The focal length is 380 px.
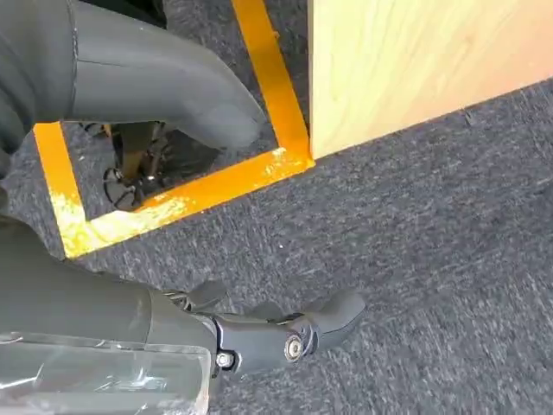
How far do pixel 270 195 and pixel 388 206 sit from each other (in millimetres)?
227

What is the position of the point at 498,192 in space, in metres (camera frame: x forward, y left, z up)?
(0.707, -0.415, 0.028)

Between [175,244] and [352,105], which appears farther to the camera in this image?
[175,244]

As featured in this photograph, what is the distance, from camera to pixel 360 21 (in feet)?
1.06

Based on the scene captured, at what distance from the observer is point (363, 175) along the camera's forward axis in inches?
28.67

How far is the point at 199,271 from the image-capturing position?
0.73 metres

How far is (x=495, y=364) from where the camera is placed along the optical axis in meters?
0.67

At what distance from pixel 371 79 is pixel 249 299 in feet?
1.48

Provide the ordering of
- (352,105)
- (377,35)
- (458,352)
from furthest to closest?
(458,352) → (352,105) → (377,35)

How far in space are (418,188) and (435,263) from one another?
0.14m

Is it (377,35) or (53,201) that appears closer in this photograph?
(377,35)

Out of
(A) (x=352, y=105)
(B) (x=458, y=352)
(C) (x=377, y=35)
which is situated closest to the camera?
(C) (x=377, y=35)

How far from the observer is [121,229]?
2.479 ft

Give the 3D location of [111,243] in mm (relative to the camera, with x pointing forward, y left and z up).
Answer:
(746, 336, -73)

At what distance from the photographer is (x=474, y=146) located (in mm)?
721

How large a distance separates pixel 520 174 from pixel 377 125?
298mm

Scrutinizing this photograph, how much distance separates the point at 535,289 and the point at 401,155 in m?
0.34

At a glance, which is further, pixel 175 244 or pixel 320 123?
pixel 175 244

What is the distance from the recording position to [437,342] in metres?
0.68

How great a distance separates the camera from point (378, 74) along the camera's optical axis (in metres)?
0.45

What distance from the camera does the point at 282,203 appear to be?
2.402ft

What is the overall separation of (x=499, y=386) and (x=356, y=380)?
0.818 ft

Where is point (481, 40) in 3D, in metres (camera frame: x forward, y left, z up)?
(0.452, -0.245, 0.200)
